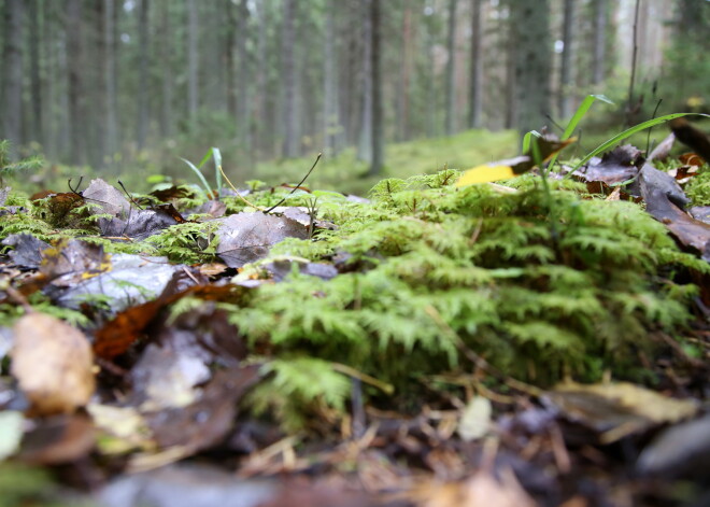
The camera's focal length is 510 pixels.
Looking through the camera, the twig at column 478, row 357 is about 227mm away.
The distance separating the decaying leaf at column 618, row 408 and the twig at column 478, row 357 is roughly 57mm.
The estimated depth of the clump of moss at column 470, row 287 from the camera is 247mm.
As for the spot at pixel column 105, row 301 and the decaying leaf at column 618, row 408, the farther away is the spot at pixel column 105, row 301.
